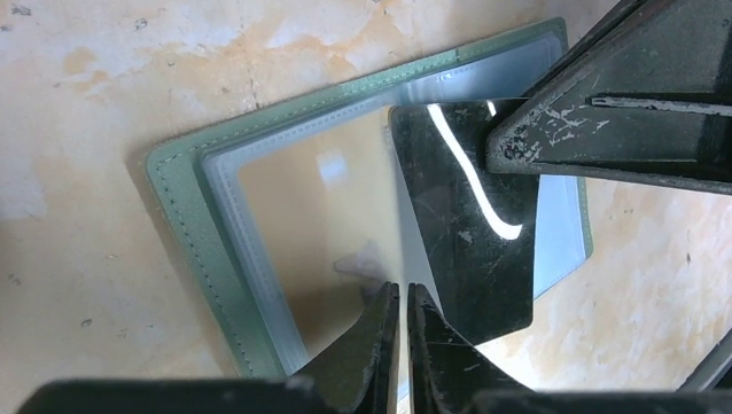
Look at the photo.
Euclidean distance the holder at 334,209 to the surface at 146,344: 6 cm
the surface at 302,140 z distance from camera: 14 cm
which farther the surface at 146,344 vs the surface at 537,67: the surface at 537,67
deeper object, the holder at 334,209 vs the surface at 43,380: the holder at 334,209
real distance the surface at 302,140 to the surface at 43,380: 9 cm
the surface at 537,67 to the surface at 220,53 dist: 11 cm
range to the surface at 351,341: 10 cm
depth of the surface at 220,53: 13 cm
